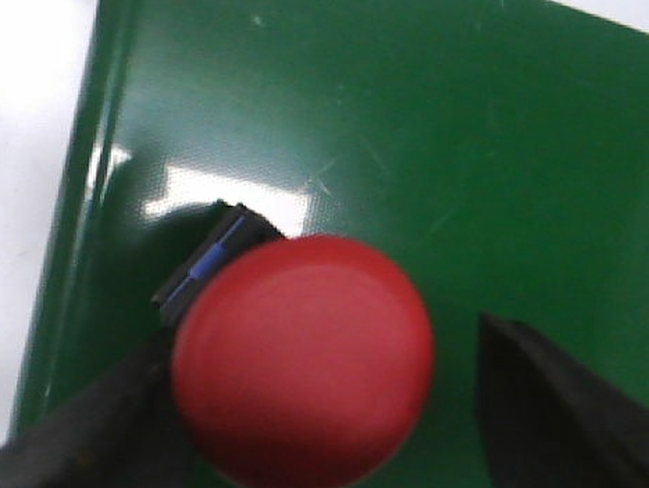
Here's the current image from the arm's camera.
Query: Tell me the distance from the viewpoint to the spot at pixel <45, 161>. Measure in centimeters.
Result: 22.5 centimetres.
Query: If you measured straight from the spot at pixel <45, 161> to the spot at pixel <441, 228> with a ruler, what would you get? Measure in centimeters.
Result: 13.0 centimetres.
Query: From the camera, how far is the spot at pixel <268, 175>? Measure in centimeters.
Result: 17.7 centimetres.
